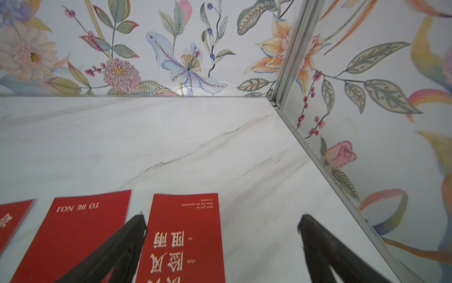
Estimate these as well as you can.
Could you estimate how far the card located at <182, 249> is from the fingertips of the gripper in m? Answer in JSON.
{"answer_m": 0.126}
